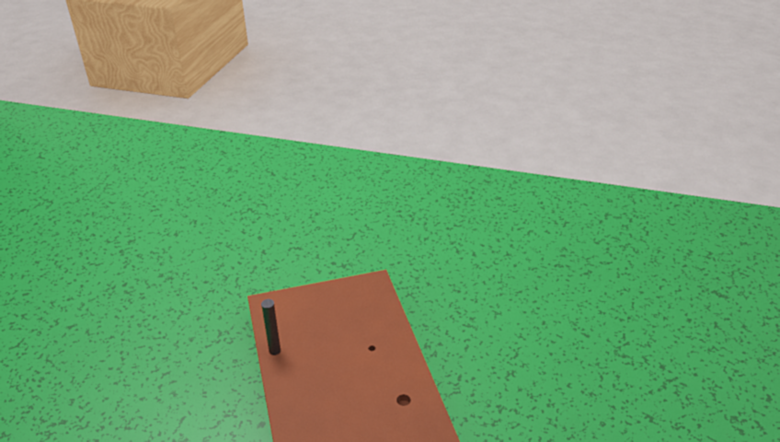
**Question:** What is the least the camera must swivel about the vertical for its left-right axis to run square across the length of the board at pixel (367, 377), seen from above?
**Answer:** 15°

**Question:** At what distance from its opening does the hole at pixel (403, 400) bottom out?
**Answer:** 0.006 m

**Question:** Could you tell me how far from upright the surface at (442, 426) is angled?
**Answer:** 90°

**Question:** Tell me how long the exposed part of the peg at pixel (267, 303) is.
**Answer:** 0.045 m

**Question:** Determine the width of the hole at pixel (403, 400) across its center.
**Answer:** 0.009 m

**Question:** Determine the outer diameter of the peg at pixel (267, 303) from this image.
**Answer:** 0.008 m

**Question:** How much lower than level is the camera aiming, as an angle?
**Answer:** 37°

